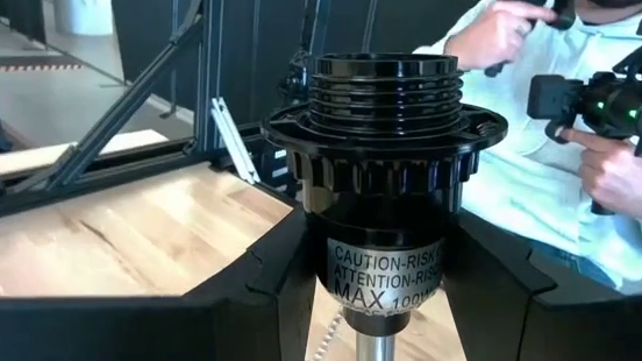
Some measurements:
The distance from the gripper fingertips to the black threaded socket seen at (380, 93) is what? The fingertips are 4.6cm from the black threaded socket seen at (380, 93).
